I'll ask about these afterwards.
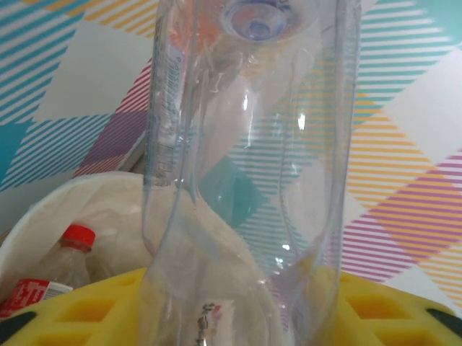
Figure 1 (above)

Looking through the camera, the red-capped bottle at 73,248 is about 28.3cm away.
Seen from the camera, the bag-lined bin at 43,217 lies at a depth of 21.9cm.
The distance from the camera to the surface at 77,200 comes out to 25.4cm.
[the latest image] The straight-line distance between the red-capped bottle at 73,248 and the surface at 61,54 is 19.2cm.
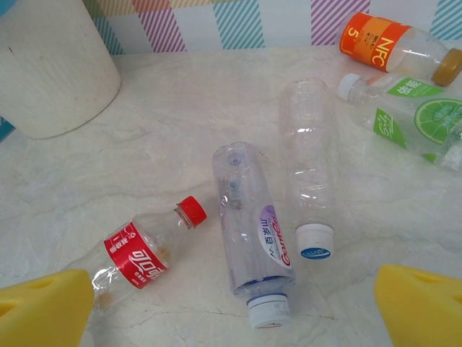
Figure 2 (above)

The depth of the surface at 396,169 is 30.3cm.
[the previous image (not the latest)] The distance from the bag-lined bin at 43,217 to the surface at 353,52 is 33.5cm.
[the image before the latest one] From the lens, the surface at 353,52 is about 30.3cm away.
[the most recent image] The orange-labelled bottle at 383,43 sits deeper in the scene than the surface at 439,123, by 10.2cm.
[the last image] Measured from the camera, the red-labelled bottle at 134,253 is 25.3cm away.
